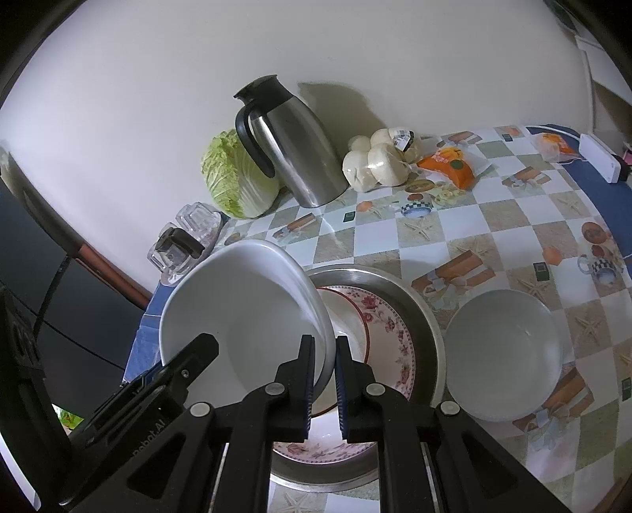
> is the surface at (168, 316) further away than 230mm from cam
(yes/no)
No
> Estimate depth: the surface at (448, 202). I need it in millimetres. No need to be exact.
Around 317mm
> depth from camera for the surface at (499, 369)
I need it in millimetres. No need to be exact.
Around 176mm
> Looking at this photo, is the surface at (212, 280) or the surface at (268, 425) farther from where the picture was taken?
The surface at (212, 280)
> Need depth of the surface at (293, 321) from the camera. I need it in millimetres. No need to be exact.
Around 165mm
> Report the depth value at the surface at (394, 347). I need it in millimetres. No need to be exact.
Around 209mm
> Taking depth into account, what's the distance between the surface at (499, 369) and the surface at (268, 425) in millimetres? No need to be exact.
Around 226mm
